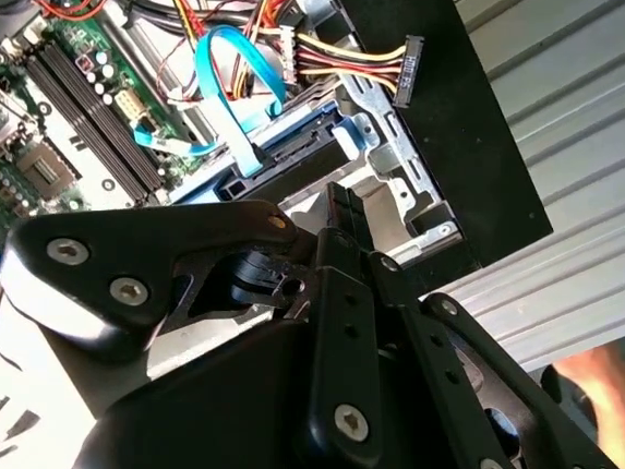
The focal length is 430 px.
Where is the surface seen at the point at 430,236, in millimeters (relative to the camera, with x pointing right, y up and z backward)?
(55, -1, -204)

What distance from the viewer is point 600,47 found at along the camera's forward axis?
316mm

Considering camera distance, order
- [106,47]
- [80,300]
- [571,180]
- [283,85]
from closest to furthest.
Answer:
[80,300] → [283,85] → [106,47] → [571,180]

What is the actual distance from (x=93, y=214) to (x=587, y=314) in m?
0.46

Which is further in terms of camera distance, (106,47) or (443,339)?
(106,47)

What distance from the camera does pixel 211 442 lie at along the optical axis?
0.192 ft

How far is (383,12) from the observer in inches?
6.25

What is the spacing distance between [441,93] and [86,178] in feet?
1.01

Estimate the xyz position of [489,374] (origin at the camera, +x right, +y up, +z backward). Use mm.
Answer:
(44, -35, -106)

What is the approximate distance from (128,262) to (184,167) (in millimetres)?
288

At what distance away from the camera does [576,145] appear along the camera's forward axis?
0.35 meters

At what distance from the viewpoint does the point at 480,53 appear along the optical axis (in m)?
0.32

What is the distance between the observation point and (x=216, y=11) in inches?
10.32

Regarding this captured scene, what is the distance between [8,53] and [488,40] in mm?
349

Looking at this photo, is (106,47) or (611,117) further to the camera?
(611,117)

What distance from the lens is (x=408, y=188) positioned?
0.20 meters

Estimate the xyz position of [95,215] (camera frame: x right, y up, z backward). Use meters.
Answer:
(-0.043, 0.004, -0.084)

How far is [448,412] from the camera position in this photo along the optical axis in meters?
0.08

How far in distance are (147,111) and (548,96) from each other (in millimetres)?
308

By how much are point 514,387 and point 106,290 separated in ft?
0.30

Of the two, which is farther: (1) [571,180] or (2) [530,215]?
(1) [571,180]

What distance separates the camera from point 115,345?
70 millimetres

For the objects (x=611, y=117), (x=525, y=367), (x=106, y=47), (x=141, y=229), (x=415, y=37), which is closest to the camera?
(x=141, y=229)
